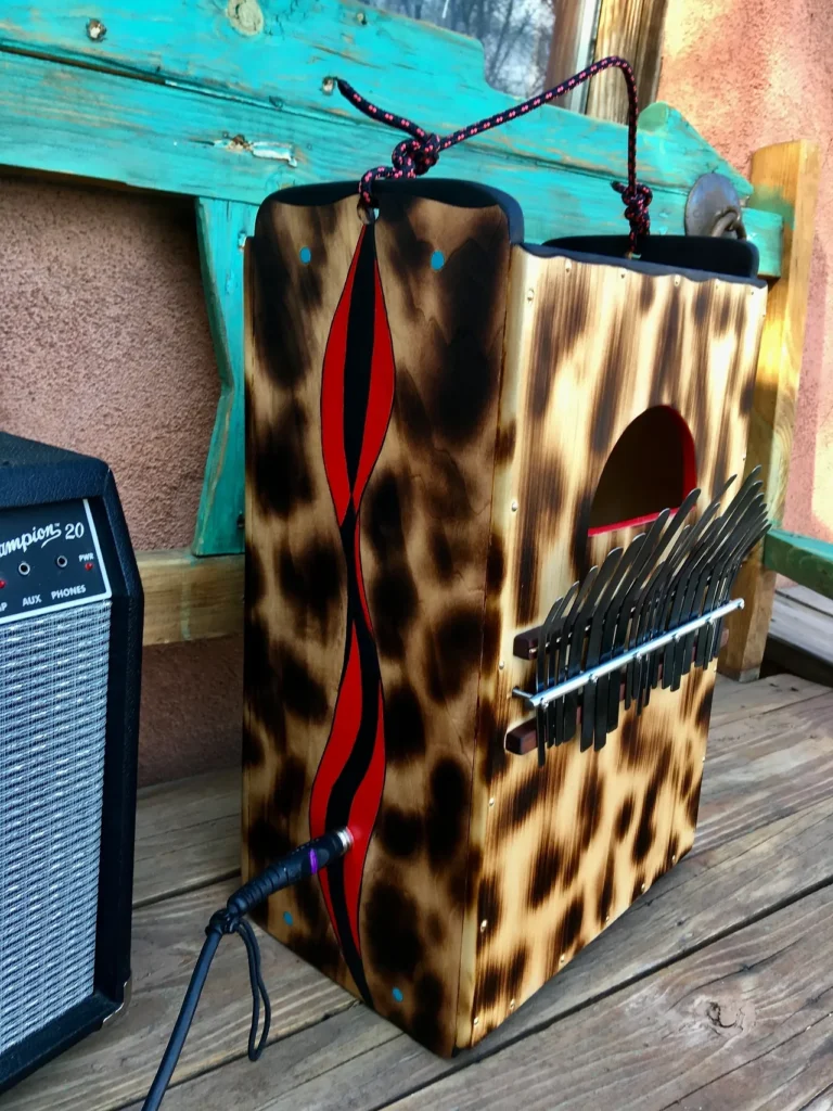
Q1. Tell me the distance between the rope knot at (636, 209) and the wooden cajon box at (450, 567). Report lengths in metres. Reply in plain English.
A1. Taking depth into account, the rope knot at (636, 209) and the wooden cajon box at (450, 567) are 0.378 meters apart.

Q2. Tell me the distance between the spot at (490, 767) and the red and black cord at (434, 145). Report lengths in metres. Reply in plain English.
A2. Taking depth into account, the spot at (490, 767) and the red and black cord at (434, 145) are 0.374 meters apart.

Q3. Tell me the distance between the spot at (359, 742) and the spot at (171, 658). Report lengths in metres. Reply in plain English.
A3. Taking depth into account, the spot at (359, 742) and the spot at (171, 658) are 0.331 meters apart.

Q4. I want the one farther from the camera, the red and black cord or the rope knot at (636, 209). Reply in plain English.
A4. In this photo, of the red and black cord and the rope knot at (636, 209), the more distant one is the rope knot.

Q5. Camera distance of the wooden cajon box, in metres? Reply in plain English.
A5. Seen from the camera, the wooden cajon box lies at a depth of 0.804 meters.

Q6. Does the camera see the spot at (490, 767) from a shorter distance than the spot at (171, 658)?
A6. yes

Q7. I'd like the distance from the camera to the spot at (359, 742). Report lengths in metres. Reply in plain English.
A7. The spot at (359, 742) sits 0.876 meters from the camera.

